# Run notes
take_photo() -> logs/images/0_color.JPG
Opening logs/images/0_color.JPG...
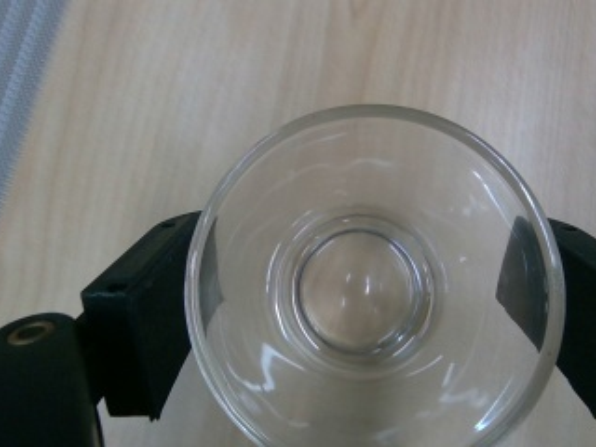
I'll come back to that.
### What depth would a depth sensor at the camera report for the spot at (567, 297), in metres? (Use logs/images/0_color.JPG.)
0.078

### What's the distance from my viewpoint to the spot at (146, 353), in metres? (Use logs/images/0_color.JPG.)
0.072

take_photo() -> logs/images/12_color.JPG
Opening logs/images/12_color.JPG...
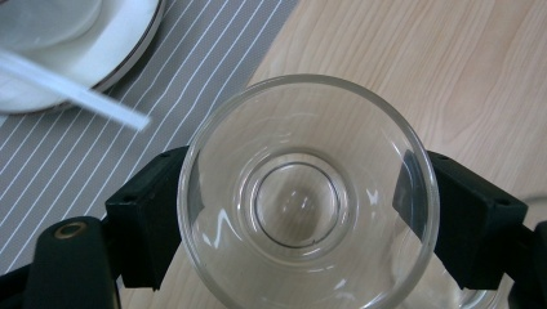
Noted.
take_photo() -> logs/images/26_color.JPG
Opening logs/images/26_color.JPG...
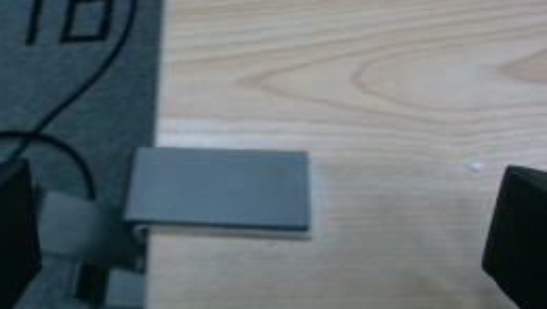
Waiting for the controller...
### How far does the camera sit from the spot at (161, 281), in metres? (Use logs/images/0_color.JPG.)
0.077

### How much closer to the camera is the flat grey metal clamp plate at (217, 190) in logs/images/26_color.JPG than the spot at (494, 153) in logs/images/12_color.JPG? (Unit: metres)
0.067

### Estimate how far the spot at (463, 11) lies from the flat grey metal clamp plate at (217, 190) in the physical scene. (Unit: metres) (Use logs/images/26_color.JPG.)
0.099

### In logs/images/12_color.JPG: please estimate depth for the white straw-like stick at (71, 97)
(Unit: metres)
0.170

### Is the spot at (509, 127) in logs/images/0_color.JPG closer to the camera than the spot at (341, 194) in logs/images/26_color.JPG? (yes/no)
no

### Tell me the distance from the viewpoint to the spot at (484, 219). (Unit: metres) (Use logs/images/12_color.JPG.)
0.067

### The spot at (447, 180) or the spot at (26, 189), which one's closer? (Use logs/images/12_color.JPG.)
spot at (447, 180)

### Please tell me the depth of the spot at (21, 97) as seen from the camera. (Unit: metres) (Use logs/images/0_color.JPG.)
0.196

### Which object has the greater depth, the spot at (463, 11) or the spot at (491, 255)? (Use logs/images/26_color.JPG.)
spot at (463, 11)

